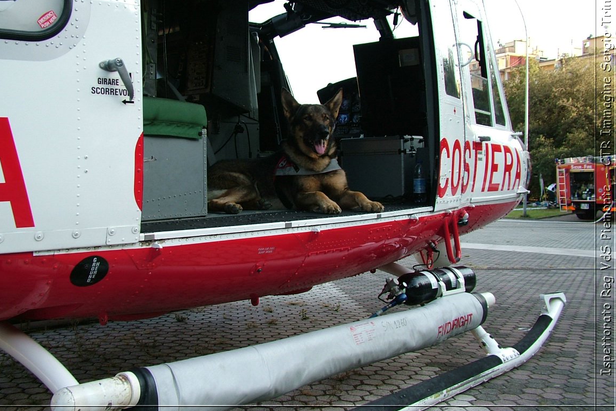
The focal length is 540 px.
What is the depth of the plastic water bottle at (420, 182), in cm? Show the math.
Edge pixels: (419, 163), (419, 203)
Physical size ≈ 35.3 cm
Size in pixels = 203 - 163 = 40 px
Depth = focal length · physical size / size in pixels = 540 · 35.3 / 40 = 476.6 cm
